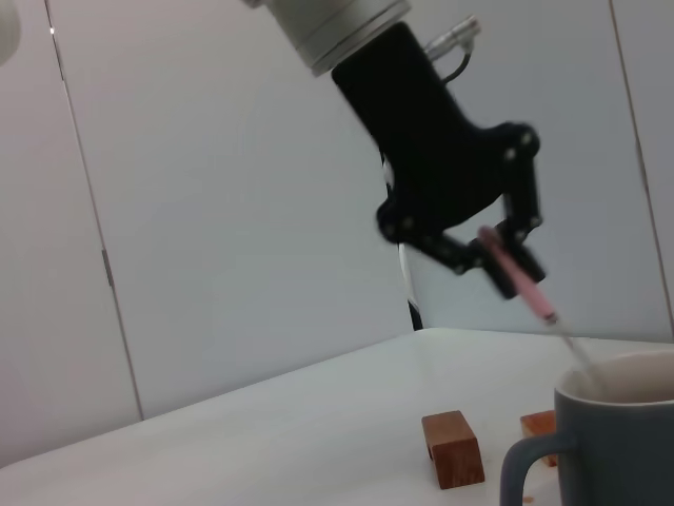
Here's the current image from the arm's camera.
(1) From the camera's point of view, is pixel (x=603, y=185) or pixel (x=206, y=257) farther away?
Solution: Pixel (x=206, y=257).
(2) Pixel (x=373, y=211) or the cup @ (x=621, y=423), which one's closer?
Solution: The cup @ (x=621, y=423) is closest.
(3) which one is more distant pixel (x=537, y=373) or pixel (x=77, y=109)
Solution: That's pixel (x=77, y=109).
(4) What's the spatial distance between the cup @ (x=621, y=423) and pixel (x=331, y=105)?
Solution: They're about 0.744m apart.
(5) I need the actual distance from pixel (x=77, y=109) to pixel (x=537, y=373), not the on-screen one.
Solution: 0.615m or so.
